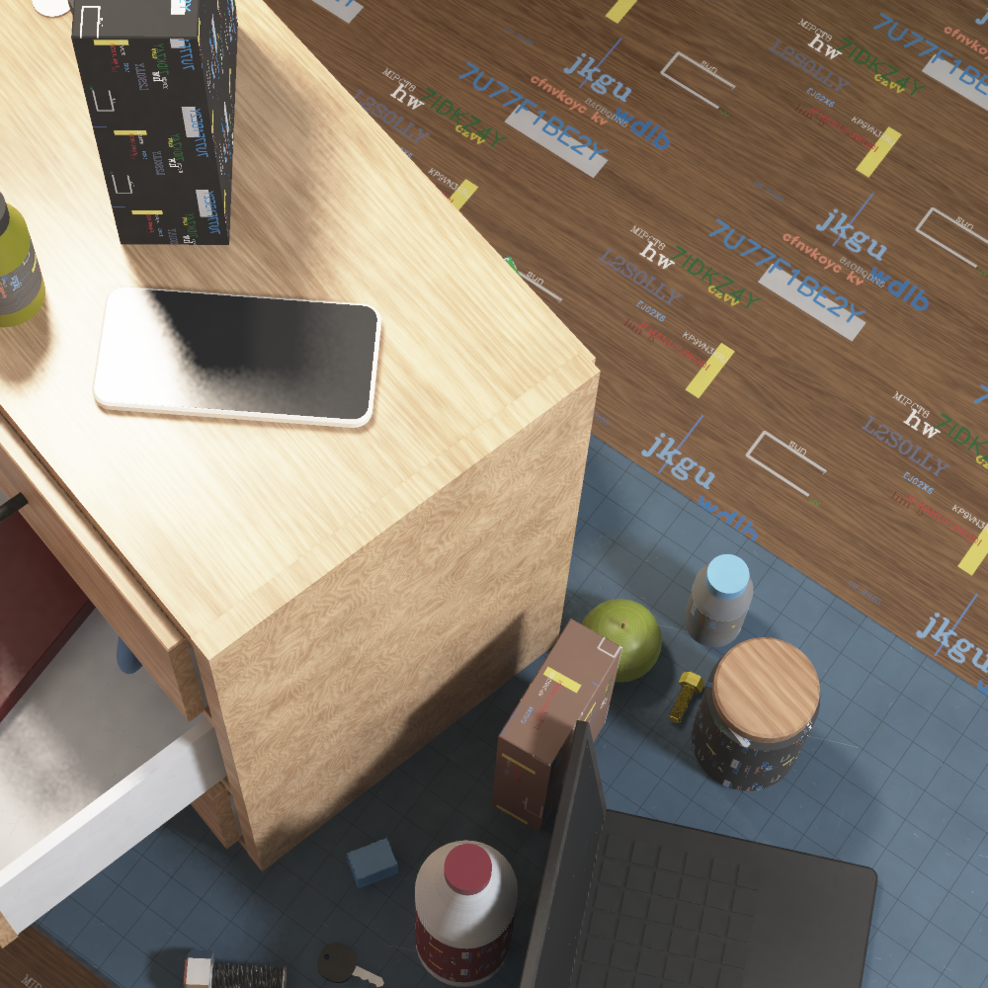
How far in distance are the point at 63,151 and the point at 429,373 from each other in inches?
10.17

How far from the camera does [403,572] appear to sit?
135.1cm

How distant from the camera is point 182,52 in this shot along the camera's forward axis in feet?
3.81

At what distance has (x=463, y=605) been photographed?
4.873 feet

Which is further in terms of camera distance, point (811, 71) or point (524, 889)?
point (811, 71)

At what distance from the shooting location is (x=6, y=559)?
1.54m

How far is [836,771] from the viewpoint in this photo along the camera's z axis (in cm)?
169.3

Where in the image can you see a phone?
[237, 357]

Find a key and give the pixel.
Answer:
(343, 965)

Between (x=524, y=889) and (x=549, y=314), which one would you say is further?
(x=524, y=889)

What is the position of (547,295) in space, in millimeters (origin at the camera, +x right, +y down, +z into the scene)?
(65, -238, 2793)

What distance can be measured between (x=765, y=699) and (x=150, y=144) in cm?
59.9

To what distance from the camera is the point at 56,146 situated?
136.4cm

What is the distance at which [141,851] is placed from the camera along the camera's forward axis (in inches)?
65.14

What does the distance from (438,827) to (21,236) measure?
597mm

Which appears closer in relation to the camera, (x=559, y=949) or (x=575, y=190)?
(x=559, y=949)

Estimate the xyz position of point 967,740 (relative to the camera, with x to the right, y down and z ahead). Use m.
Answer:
(0.347, 0.181, 1.705)

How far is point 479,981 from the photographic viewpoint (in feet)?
5.30

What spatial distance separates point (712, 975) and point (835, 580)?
1.09 metres
